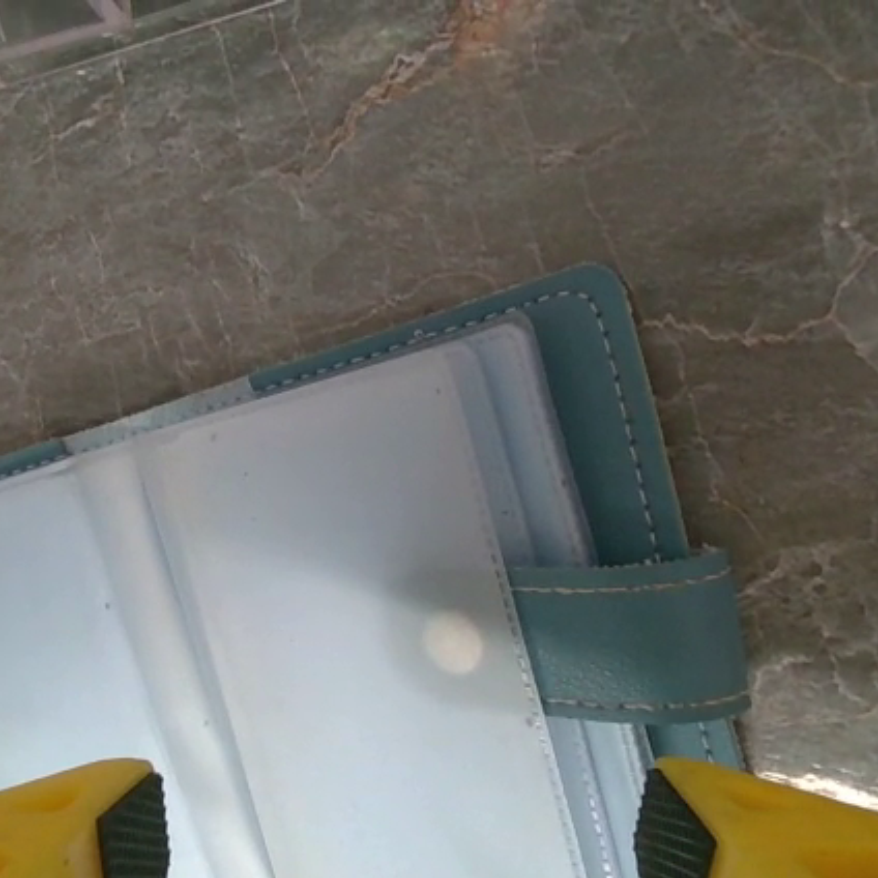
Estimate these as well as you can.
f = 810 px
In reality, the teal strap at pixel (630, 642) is 0.028 meters wide.
